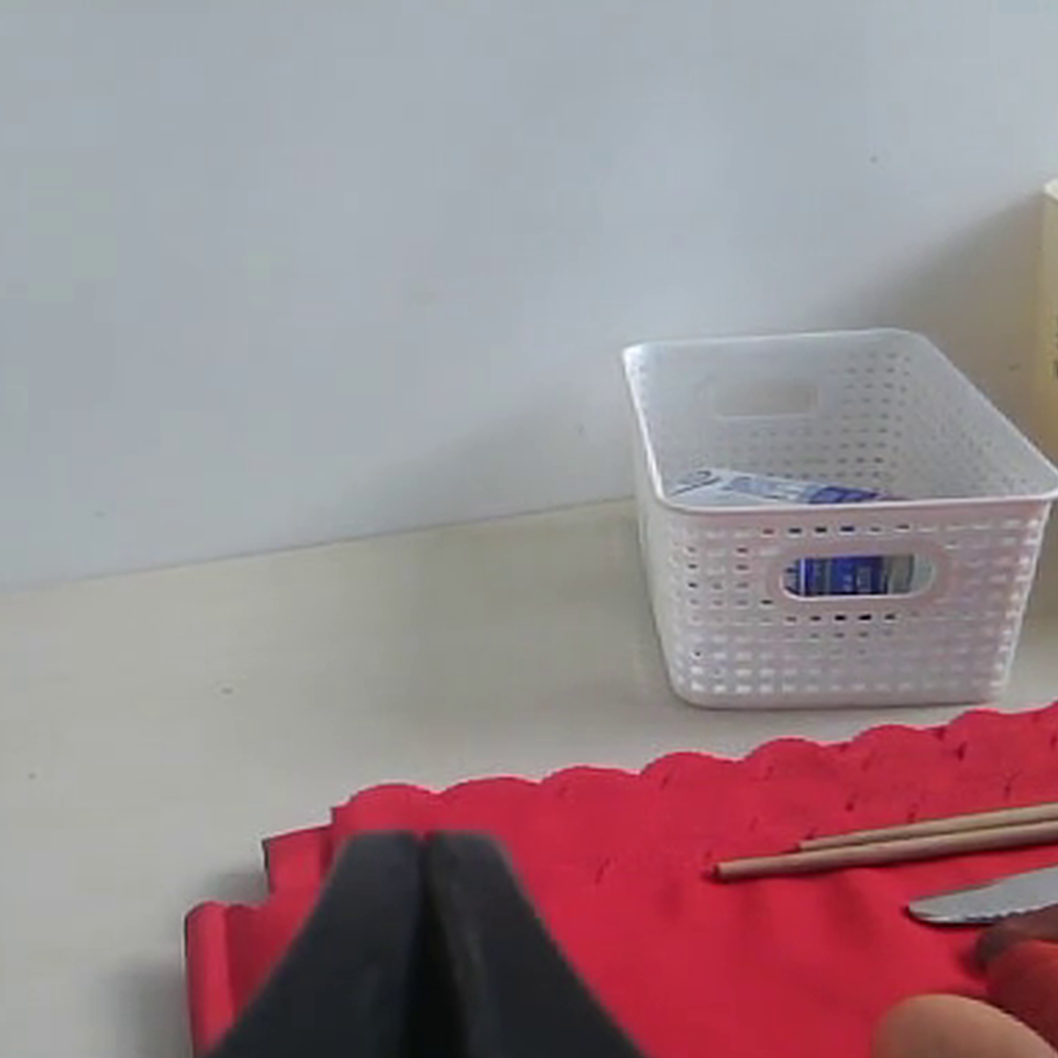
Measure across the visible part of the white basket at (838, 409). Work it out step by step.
Real span: about 14.8 cm
Edges: (640, 530), (1047, 510)
Span in pixels = sqrt((1047 - 640)^2 + (530 - 510)^2) = 407 px
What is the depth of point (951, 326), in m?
0.782
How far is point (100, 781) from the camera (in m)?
0.538
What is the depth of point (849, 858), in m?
0.447
